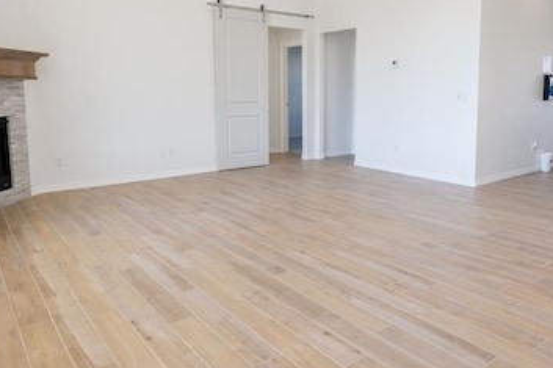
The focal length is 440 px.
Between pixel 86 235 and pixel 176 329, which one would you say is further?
pixel 86 235

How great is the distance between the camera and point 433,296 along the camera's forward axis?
2641mm

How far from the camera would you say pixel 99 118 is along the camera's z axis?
5693 millimetres

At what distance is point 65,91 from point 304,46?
12.6 feet

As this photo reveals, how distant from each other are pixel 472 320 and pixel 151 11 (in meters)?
5.31

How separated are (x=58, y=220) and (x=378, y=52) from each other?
4.67m

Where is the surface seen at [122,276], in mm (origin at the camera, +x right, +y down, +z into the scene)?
(-990, 581, 3058)

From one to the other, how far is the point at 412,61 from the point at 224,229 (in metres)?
3.65

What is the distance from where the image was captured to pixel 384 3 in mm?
6109

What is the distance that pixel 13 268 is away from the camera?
3.25 m

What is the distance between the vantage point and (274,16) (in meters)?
6.88

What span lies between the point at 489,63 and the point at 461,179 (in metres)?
1.50

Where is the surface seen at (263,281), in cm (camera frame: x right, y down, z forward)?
(-7, 60, 293)

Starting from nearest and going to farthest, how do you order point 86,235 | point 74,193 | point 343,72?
point 86,235 < point 74,193 < point 343,72

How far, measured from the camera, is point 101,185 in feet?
19.1

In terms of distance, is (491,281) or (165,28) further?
(165,28)

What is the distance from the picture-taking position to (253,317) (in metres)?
2.50

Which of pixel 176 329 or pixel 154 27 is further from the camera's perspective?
pixel 154 27

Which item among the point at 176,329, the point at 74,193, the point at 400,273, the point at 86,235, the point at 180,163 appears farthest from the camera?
the point at 180,163

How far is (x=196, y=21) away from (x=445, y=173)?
406 cm

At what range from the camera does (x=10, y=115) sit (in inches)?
194

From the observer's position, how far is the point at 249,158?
278 inches

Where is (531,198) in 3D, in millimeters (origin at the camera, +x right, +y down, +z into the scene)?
(2875, 146, 4802)
